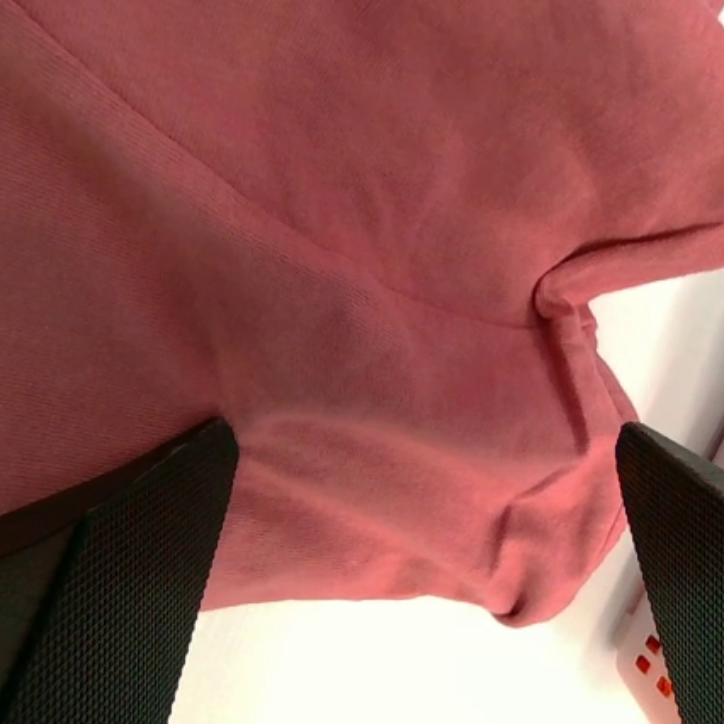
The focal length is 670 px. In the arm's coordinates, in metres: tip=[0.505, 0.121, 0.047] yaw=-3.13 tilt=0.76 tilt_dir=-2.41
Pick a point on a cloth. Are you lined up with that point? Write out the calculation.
Cloth: pixel (311, 194)
Going straight down, the gripper lands at: (410, 427)
Offset right in the picture ≈ -0.014 m
Offset up in the picture ≈ 0.052 m
Picture right, in the arm's axes = (cos(yaw), sin(yaw)) = (cos(-3.13), sin(-3.13)) = (-1.000, -0.012)
Picture up, in the arm's axes = (-sin(yaw), cos(yaw)) = (0.012, -1.000)
Move = offset right · picture right + offset up · picture up = -0.014 · (-1.000, -0.012) + 0.052 · (0.012, -1.000) = (0.015, -0.052) m
New position = tip + move = (0.505, 0.121) + (0.015, -0.052) = (0.520, 0.069) m
Distance to move = √(0.015² + (-0.052)²) = 0.054 m
Lined up (within 0.02 m)? 0.054 ≥ 0.02, so no
